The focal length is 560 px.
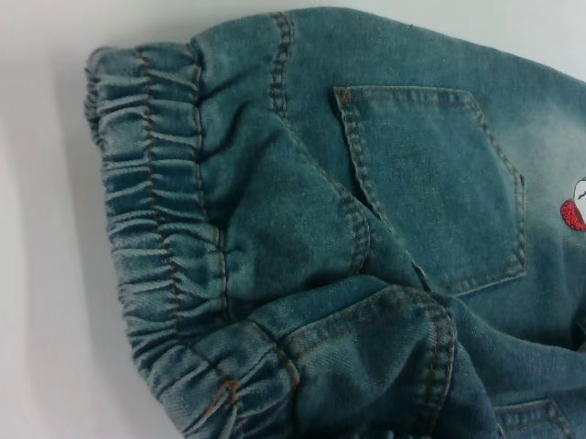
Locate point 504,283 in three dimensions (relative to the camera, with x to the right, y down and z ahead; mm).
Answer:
(116, 33, 300)

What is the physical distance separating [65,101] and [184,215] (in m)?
0.06

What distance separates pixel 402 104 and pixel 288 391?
0.17m

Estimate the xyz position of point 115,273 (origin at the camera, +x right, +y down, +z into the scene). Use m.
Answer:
(-0.060, 0.018, 0.198)

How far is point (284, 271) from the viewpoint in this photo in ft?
0.72

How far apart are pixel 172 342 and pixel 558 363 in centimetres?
18.7

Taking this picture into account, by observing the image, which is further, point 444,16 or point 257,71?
point 444,16

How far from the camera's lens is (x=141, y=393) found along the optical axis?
0.637ft

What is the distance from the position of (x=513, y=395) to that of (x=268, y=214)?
15.6 centimetres

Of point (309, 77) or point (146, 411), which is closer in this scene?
point (146, 411)

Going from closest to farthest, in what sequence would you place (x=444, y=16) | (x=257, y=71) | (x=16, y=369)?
1. (x=16, y=369)
2. (x=257, y=71)
3. (x=444, y=16)

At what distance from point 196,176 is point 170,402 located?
0.268 ft

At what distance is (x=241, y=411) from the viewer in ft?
0.62

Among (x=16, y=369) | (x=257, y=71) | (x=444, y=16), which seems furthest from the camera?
(x=444, y=16)

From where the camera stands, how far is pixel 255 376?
0.19 m

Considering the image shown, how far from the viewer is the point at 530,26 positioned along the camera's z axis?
1.347 feet

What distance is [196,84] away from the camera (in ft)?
0.70

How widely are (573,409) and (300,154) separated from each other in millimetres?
205

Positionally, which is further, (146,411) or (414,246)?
(414,246)

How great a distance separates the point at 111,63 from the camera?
7.72 inches

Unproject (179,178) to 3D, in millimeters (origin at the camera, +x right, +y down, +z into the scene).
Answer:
(-40, -16, 208)

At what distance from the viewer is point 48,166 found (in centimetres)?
19.7

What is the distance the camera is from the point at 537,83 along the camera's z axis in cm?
37.0
